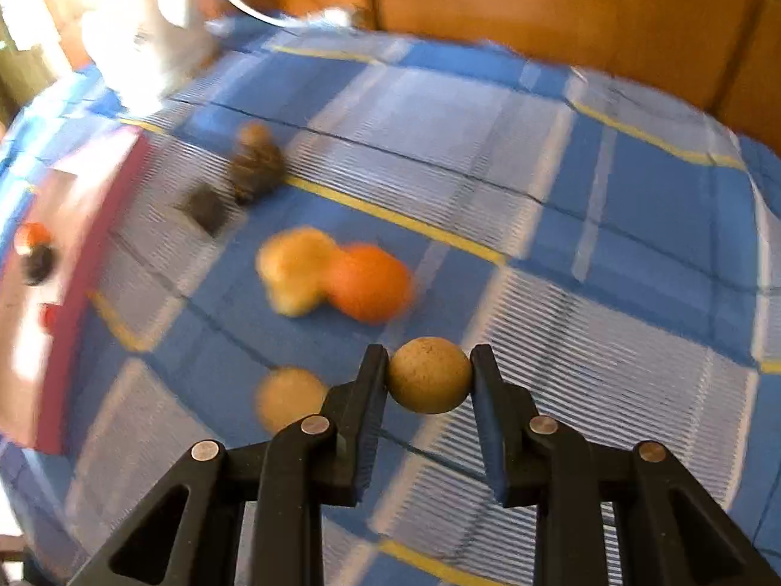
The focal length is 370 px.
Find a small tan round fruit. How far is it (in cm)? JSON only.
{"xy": [430, 375], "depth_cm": 10.2}
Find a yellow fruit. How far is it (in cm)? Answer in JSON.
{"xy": [294, 258], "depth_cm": 17.5}
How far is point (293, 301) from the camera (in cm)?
16.9
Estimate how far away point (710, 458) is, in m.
0.127
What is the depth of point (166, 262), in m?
0.205
